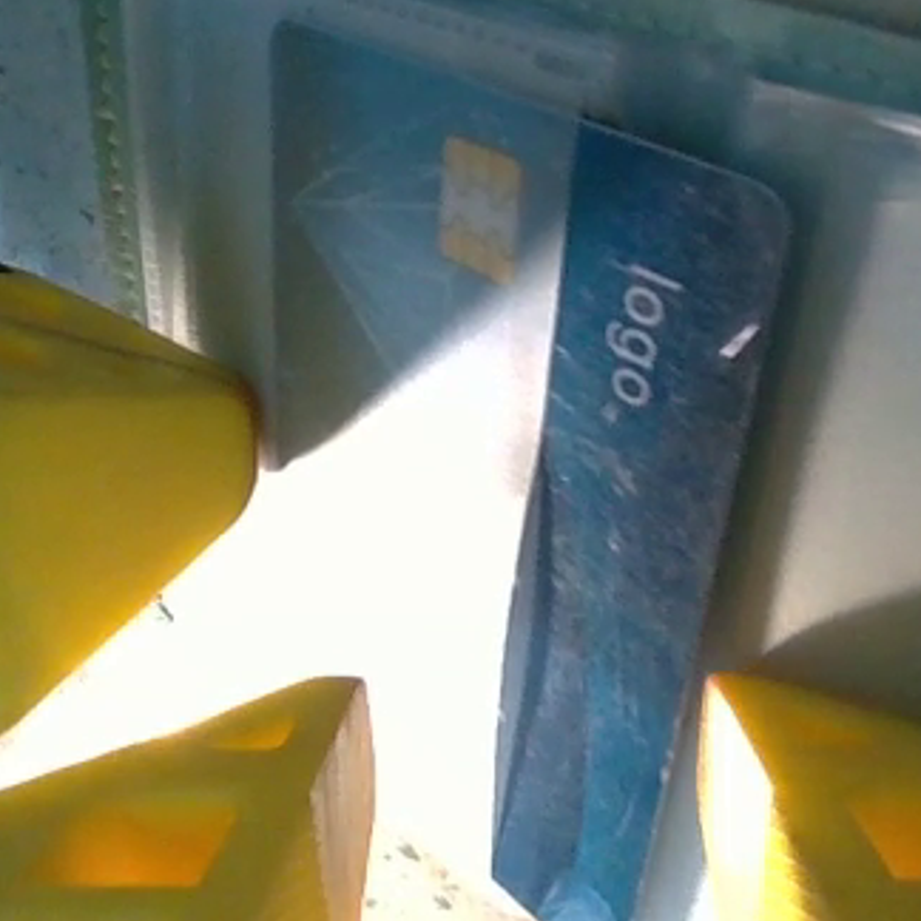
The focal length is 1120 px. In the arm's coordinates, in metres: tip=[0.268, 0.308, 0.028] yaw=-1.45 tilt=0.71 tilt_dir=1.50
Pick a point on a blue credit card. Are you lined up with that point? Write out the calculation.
Blue credit card: at (675, 243)
Where the gripper would land, going straight down: (623, 660)
Offset right in the picture ~ 0.005 m
Offset up in the picture ~ 0.040 m
Picture right, in the arm's axes = (cos(yaw), sin(yaw)) = (cos(-1.45), sin(-1.45)) = (0.121, -0.993)
Picture up, in the arm's axes = (-sin(yaw), cos(yaw)) = (0.993, 0.121)
Move = offset right * picture right + offset up * picture up = 0.005 * (0.121, -0.993) + 0.040 * (0.993, 0.121) = (0.040, 0.000) m
Goal = tip + move = (0.268, 0.308) + (0.040, 0.000) = (0.308, 0.308) m
Distance to move = sqrt(0.040**2 + 0.000**2) = 0.040 m
Lined up (within 0.02 m)? 0.040 >= 0.02, so no
